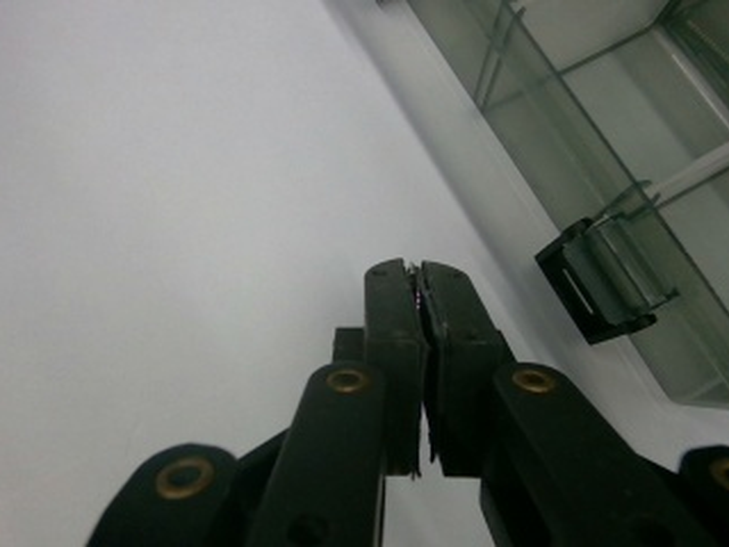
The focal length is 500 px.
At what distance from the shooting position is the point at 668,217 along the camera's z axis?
0.444ft

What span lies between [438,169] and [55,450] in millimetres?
127

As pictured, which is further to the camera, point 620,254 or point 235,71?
point 235,71

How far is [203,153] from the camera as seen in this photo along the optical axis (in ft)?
0.48

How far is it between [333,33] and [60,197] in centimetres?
9.6

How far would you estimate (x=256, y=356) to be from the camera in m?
0.13

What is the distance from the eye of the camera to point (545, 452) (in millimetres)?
54

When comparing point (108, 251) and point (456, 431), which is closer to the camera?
point (456, 431)

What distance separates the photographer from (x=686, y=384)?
0.370 ft

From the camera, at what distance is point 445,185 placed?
0.14 m

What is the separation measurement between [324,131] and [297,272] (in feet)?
0.14

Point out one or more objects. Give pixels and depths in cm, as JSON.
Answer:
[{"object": "glossy black latch", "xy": [593, 292], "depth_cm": 11.1}]

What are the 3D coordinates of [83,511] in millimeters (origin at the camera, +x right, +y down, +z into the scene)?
(-71, 60, 125)

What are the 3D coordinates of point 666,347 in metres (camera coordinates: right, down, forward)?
(0.069, 0.017, 0.111)

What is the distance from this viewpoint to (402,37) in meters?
0.15

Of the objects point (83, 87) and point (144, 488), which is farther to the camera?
point (83, 87)

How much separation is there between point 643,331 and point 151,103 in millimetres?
152

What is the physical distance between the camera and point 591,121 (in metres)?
0.10
